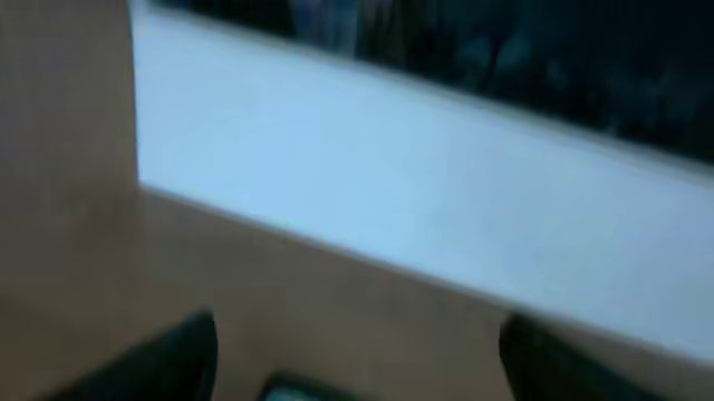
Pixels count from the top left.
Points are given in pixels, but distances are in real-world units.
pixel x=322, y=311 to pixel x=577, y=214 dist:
50.9 centimeters
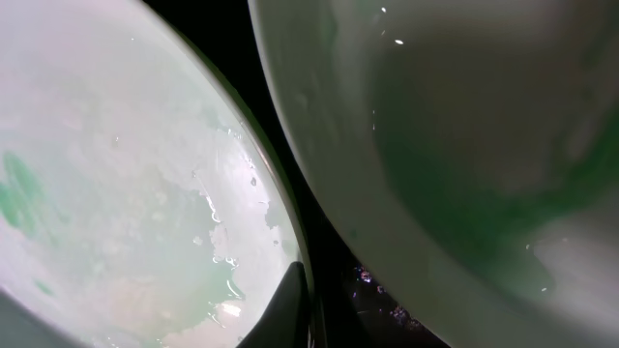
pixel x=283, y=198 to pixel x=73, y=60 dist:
7.4 centimeters
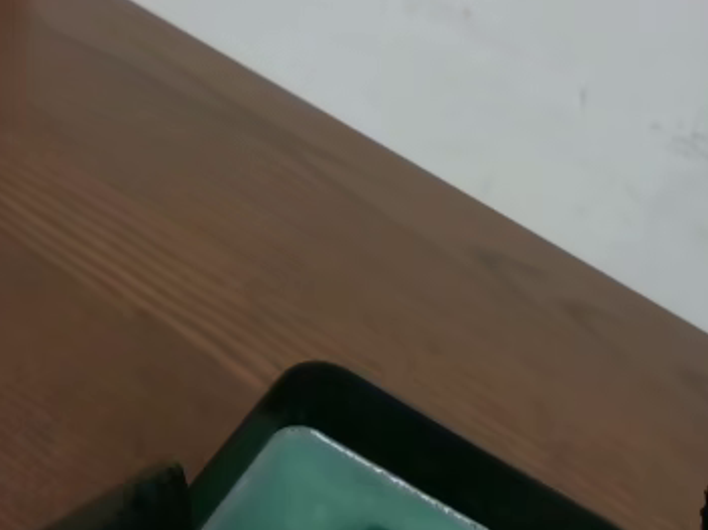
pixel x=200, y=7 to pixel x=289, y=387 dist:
46.6 centimeters
